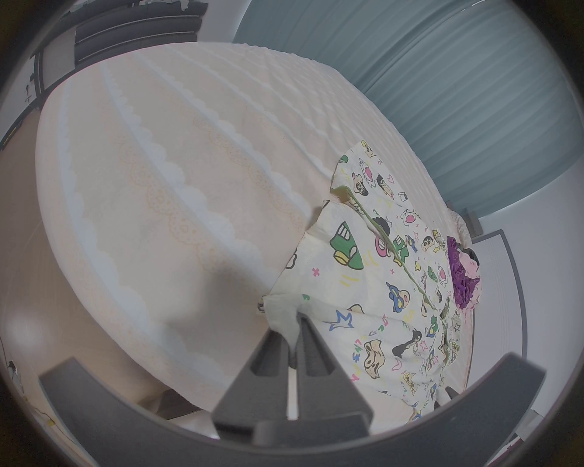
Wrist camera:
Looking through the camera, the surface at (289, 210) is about 14.7 centimeters away.
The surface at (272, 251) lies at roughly 12.3 centimeters from the camera.
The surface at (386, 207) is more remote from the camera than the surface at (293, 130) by 4.9 centimeters.
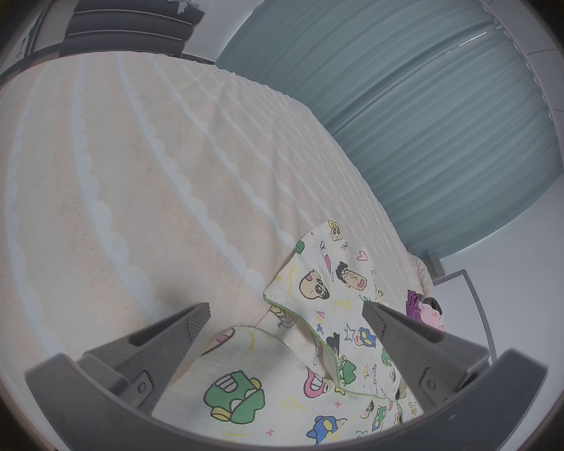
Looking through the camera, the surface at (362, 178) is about 100.8 centimeters away.
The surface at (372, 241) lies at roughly 49.6 centimeters from the camera.
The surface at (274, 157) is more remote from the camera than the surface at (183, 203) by 16.2 centimeters.
